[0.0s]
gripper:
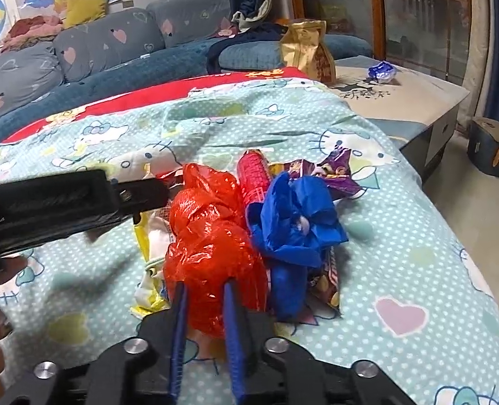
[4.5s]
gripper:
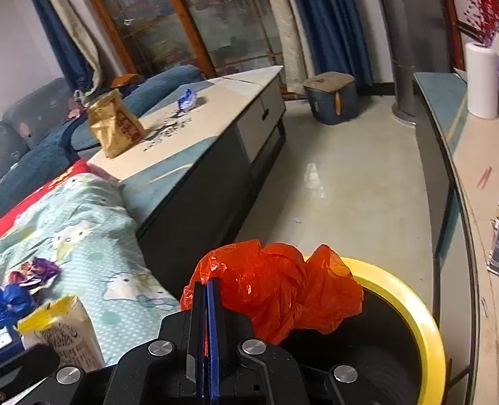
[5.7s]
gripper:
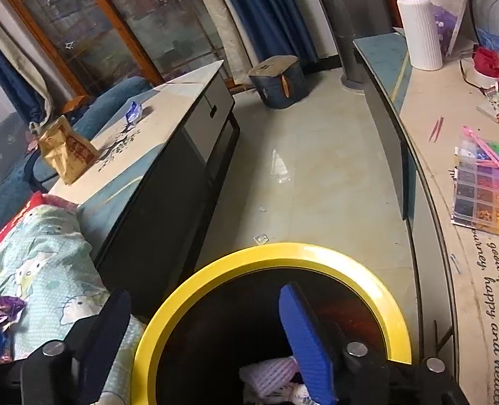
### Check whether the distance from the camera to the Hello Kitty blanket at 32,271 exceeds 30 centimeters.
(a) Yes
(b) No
a

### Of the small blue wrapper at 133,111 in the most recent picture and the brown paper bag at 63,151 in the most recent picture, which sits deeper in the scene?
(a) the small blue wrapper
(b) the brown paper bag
a

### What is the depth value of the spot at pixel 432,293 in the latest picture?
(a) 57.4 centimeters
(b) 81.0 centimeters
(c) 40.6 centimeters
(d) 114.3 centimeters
c

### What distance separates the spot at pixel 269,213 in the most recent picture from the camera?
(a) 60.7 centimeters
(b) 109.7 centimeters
b

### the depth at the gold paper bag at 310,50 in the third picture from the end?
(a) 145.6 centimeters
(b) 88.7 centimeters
b

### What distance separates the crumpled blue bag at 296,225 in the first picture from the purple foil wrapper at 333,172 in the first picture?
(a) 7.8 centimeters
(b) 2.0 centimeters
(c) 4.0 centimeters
a

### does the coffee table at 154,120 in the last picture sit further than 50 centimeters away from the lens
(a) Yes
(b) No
a

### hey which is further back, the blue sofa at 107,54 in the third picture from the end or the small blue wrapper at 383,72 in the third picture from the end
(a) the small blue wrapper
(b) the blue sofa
b

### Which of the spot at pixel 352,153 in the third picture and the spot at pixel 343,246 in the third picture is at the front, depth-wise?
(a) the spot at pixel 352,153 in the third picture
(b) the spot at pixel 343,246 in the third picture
b

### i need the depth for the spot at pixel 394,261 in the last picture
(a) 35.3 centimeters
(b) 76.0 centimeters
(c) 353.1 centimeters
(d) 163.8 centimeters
b

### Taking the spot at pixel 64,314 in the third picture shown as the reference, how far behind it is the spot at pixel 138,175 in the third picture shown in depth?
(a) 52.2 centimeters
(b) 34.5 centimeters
a

